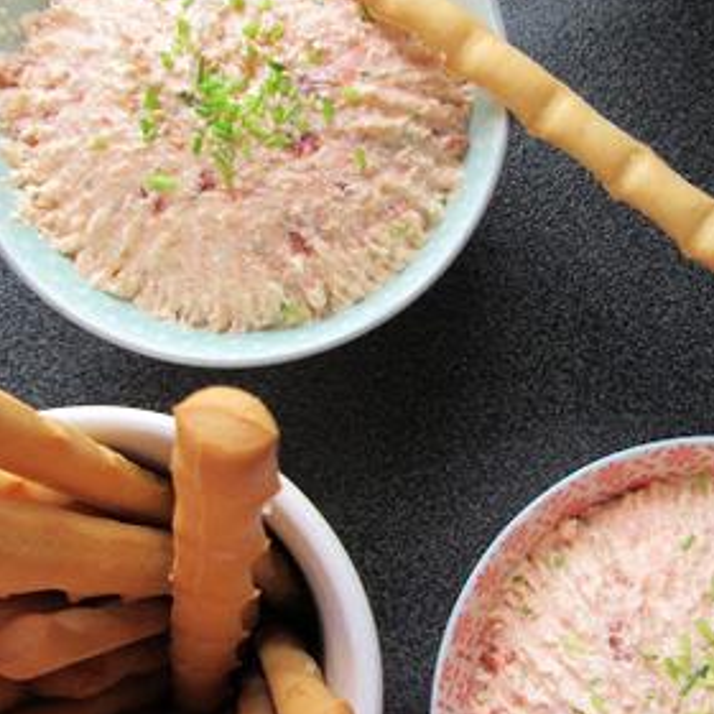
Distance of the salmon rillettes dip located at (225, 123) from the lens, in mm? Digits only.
505
